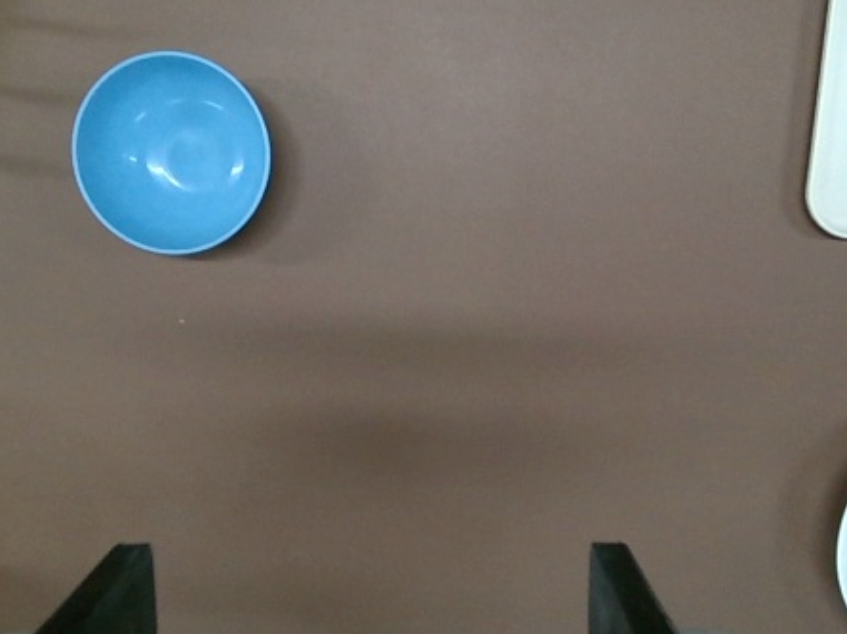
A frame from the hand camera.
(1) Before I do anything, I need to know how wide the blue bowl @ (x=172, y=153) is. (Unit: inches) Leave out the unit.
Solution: 5.2
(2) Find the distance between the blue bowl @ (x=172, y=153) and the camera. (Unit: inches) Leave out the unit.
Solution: 20.9
